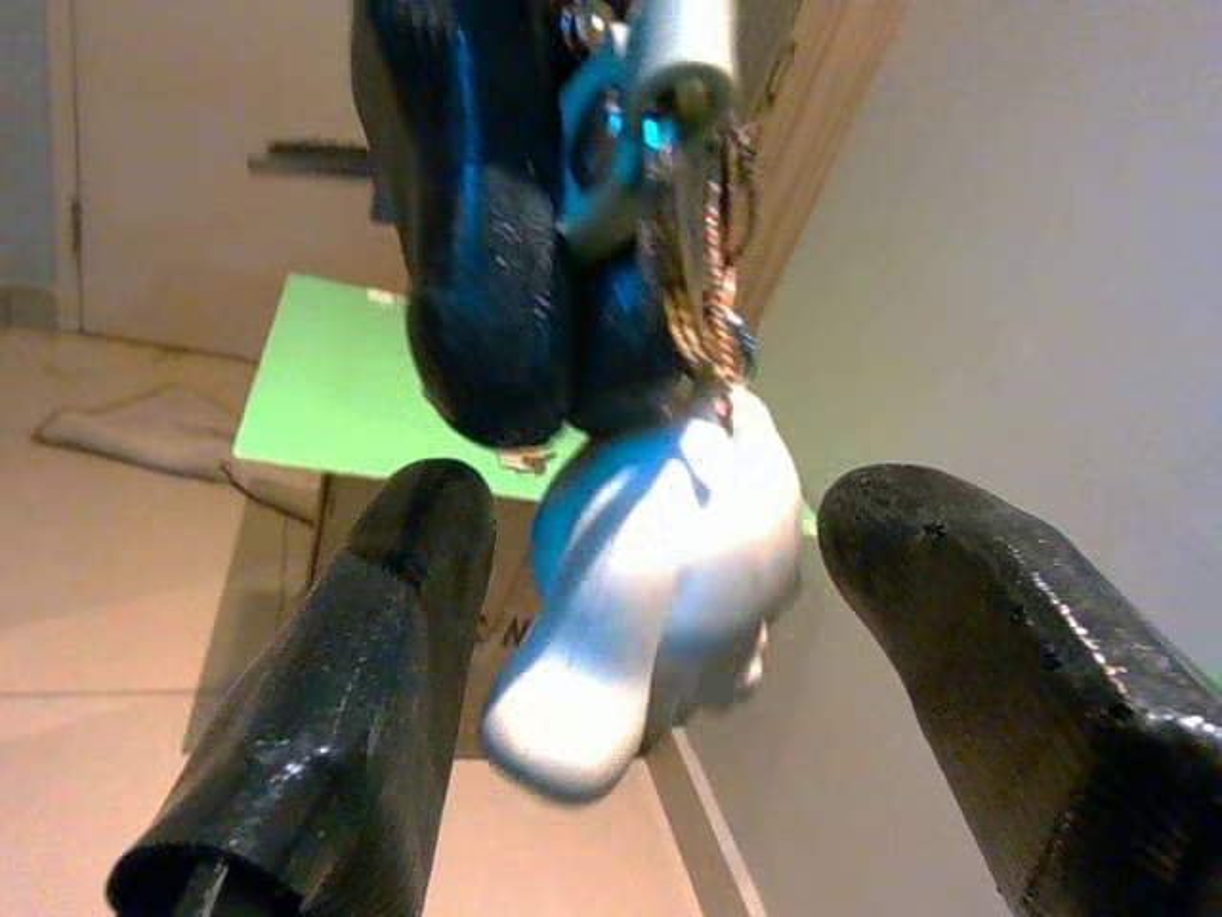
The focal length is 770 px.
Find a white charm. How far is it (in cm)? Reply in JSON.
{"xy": [650, 575], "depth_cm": 8.4}
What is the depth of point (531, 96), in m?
0.08
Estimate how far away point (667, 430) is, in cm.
9.0
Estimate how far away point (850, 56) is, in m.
1.06
